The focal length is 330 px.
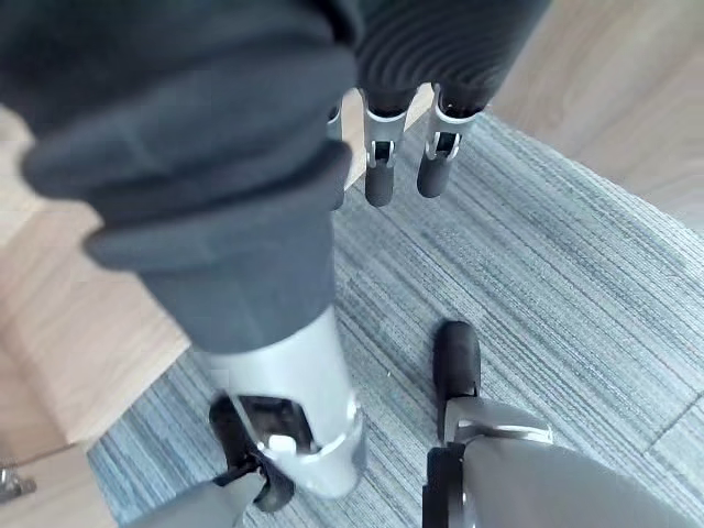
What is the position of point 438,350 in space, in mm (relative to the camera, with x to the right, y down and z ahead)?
(148, 113, 508)

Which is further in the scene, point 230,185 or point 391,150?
point 391,150

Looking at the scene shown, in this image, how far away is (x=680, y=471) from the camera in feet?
1.435

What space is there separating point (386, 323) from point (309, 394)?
419 millimetres

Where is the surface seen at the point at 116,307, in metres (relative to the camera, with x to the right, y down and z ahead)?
(-0.366, 0.050, 0.540)

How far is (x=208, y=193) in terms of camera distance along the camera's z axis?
0.076 metres

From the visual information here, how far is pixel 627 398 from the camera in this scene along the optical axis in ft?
1.515

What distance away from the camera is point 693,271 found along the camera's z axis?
46.5 centimetres

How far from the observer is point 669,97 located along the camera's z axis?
1.046 feet

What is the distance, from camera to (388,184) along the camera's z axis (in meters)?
0.176

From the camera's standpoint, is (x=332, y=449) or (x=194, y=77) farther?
(x=332, y=449)

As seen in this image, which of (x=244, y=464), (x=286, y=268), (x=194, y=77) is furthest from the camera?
(x=244, y=464)

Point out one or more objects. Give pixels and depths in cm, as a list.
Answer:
- grey striped carpet [572,276]: 49.6 cm

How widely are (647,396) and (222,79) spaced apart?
632 mm

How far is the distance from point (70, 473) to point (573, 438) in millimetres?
742

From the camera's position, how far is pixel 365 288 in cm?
55.0

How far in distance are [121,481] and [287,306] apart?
0.686 m

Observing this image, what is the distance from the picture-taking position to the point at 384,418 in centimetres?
51.9
